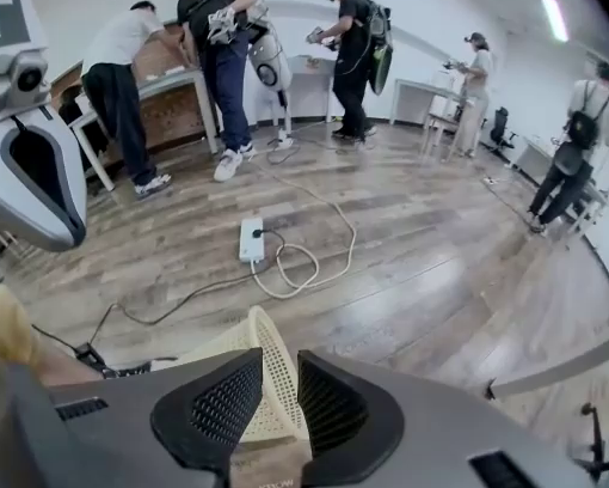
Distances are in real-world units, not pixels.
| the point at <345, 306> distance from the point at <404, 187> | 93.6 cm. |
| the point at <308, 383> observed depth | 8.6 cm. |
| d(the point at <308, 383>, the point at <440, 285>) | 76.2 cm. |
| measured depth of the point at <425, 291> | 60.5 cm. |
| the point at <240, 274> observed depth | 62.7 cm. |
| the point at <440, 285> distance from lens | 62.4 cm. |
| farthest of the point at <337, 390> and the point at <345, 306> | The point at <345, 306>. |
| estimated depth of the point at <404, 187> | 109.6 cm. |
